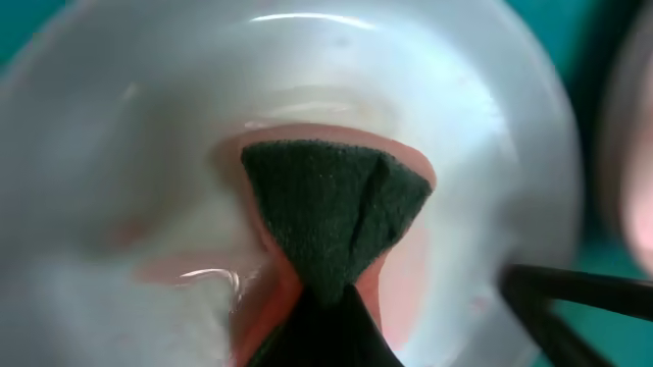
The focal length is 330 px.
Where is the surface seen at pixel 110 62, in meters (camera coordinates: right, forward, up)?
(-0.060, 0.090, 0.034)

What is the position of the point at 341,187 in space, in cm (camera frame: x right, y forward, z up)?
(0.4, 9.6, -0.1)

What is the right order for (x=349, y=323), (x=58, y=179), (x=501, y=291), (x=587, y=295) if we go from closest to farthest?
(x=349, y=323) → (x=58, y=179) → (x=587, y=295) → (x=501, y=291)

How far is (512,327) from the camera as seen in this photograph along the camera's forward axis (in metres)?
0.15

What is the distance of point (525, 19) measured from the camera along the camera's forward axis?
0.12 meters

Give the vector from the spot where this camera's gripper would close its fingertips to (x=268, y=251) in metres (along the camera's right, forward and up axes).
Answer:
(-0.020, 0.021, 0.010)

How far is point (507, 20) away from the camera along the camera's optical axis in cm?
11.9

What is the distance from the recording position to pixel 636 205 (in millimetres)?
139

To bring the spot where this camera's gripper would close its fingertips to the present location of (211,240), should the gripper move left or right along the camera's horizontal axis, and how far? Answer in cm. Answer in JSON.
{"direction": "left", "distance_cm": 3.8}

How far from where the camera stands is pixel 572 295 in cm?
12.1

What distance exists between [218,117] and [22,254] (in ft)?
0.23

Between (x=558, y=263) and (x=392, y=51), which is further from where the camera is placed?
(x=558, y=263)

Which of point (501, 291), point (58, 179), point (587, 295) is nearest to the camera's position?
point (58, 179)

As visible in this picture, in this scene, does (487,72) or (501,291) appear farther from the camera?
(501,291)

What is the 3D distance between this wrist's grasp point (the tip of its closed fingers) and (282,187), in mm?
35

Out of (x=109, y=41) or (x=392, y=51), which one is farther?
(x=392, y=51)

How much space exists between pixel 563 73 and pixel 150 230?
166 millimetres

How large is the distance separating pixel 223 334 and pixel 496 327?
0.12 m

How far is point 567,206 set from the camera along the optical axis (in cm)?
14.8

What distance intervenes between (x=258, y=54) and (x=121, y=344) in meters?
0.10

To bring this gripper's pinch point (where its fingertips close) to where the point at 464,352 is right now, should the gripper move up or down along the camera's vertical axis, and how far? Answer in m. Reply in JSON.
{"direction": "down", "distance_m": 0.044}

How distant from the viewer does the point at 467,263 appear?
0.14 meters

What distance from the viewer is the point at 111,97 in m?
0.09

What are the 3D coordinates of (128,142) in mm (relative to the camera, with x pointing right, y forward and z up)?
(-59, 97, 13)

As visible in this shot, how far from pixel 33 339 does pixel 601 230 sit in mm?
233

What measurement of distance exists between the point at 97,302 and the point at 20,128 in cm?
5.6

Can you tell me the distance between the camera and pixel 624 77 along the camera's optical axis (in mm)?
132
